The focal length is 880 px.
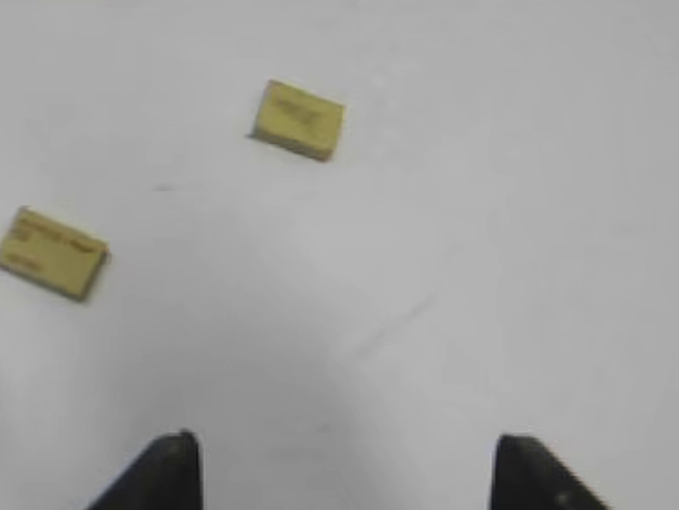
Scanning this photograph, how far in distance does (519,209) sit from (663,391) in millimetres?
92

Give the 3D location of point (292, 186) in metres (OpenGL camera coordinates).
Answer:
(-0.018, 0.026, -0.335)

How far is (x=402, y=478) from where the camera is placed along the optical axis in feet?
1.056

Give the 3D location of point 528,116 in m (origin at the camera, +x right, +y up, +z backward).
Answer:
(0.077, 0.057, -0.365)

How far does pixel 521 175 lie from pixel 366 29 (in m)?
0.086

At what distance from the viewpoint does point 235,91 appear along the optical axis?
0.338 m

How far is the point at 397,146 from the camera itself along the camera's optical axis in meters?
0.348

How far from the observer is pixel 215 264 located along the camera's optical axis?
0.321 meters

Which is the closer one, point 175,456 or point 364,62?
point 175,456

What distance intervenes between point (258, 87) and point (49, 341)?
122 millimetres

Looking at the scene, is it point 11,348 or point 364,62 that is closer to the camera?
point 11,348

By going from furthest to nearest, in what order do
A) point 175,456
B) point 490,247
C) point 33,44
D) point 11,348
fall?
point 490,247 → point 33,44 → point 11,348 → point 175,456

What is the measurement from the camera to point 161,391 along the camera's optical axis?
12.10 inches

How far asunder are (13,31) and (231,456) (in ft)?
0.565

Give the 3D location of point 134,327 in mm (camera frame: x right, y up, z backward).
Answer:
(-72, -25, -310)

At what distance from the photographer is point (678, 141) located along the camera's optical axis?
0.379 metres

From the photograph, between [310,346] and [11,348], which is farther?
[310,346]

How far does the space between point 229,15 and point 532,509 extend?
28.1 centimetres

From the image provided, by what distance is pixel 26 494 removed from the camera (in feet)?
0.952

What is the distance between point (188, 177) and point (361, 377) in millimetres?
98

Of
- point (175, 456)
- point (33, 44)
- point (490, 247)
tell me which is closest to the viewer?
point (175, 456)

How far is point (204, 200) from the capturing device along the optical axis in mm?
325

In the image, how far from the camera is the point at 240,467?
309 mm
